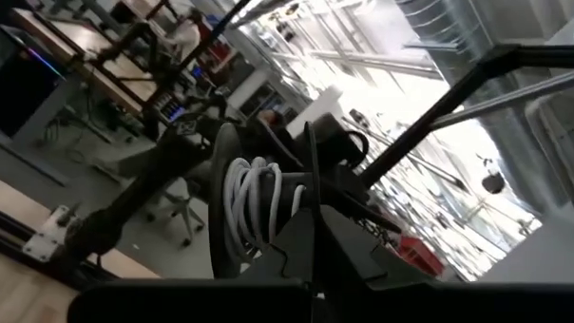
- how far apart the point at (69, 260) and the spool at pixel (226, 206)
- 72 centimeters.
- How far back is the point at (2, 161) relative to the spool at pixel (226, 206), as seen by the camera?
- 174 centimeters.
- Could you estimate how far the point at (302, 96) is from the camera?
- 534 centimeters.
